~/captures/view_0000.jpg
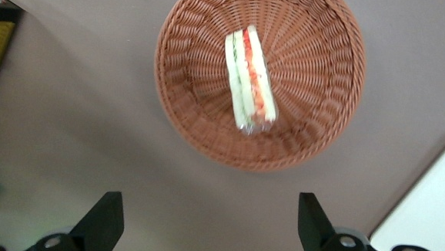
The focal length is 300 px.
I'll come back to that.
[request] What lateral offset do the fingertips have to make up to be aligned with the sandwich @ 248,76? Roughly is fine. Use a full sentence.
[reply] The left/right gap between the gripper fingers and the sandwich @ 248,76 measures 31 mm right.
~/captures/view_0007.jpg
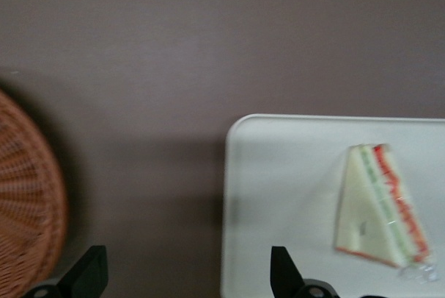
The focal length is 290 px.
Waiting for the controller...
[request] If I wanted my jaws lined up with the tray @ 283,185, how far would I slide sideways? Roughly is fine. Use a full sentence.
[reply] For the fingers to line up with the tray @ 283,185, the hand should shift 104 mm right.
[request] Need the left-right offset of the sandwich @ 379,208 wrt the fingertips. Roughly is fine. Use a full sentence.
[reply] The side offset from the fingertips to the sandwich @ 379,208 works out to 203 mm right.
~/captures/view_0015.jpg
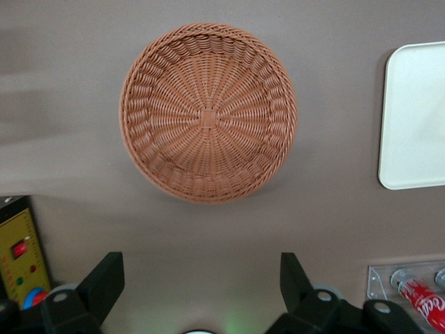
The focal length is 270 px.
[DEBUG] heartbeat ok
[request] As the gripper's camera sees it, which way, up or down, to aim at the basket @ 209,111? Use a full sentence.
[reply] In the camera picture, the vertical way to aim at the basket @ 209,111 is up.
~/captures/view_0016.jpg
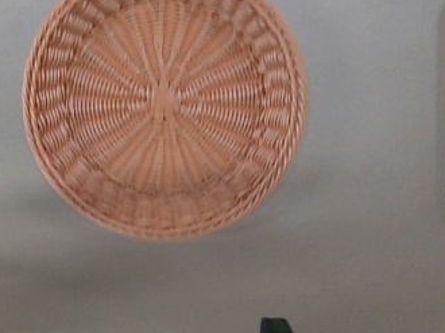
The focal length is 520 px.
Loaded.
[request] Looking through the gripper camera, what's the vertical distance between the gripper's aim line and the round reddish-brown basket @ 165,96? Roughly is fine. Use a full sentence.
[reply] Measured in the wrist cam image, the round reddish-brown basket @ 165,96's vertical distance from the end effector's aim line is 52 mm up.
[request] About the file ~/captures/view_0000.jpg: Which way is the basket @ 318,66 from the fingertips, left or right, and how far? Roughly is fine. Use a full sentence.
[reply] The arm's lateral step to align the jaws with the basket @ 318,66 is 137 mm right.
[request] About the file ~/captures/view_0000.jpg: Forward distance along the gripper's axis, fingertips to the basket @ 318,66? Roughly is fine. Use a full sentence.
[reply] The forward offset of the basket @ 318,66 from the gripper's fingertips along the gripper's axis is 294 mm.
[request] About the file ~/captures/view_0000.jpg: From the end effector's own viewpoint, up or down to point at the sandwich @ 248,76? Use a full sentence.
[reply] To point right at the sandwich @ 248,76, the image-frame shift for the gripper is up.
